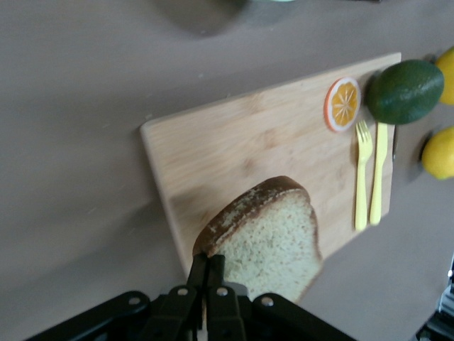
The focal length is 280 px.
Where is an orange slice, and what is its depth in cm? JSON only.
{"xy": [342, 101], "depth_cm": 29.6}
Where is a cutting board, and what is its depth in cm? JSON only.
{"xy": [210, 152], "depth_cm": 23.1}
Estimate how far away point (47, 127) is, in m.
0.179
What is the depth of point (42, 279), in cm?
20.1
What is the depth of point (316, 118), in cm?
28.7
